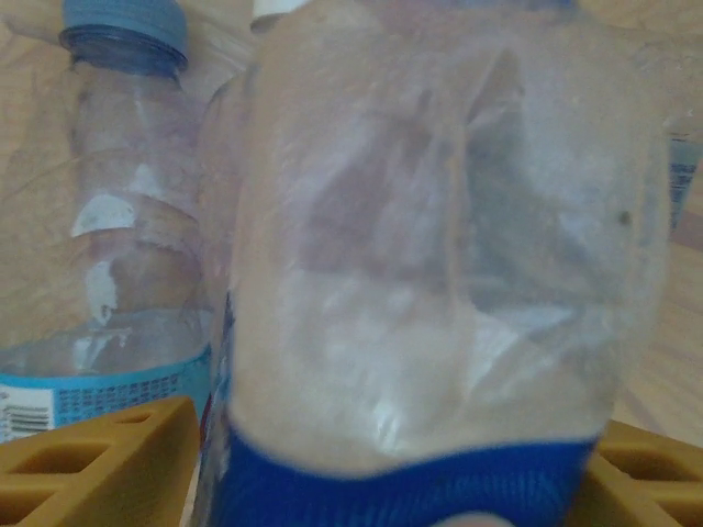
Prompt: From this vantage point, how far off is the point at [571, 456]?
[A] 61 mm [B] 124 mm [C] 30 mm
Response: [A]

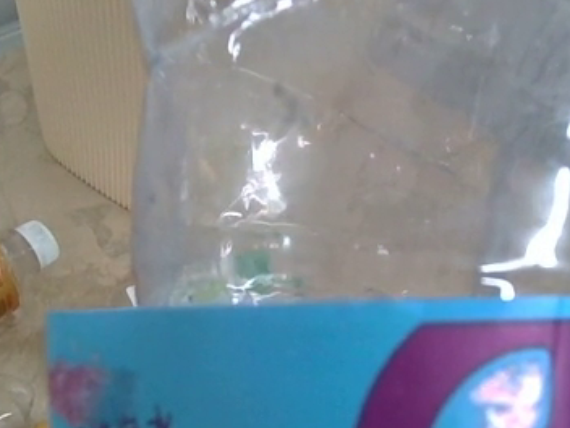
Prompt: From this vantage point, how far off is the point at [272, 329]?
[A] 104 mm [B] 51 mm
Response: [B]

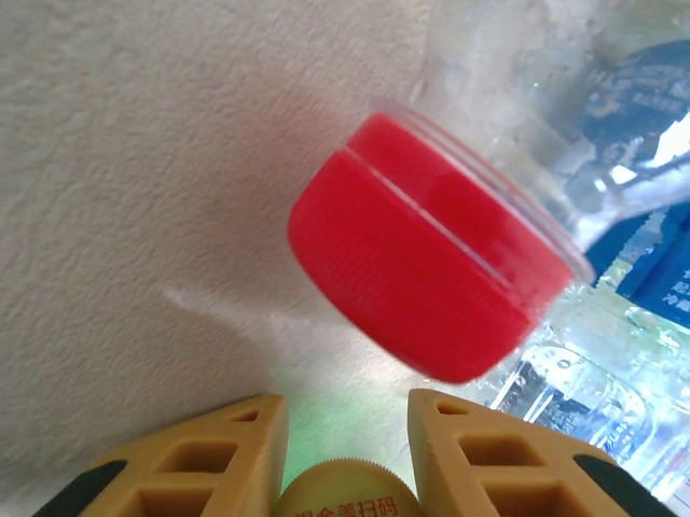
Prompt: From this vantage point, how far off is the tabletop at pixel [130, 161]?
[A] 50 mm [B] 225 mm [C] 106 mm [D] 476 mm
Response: [A]

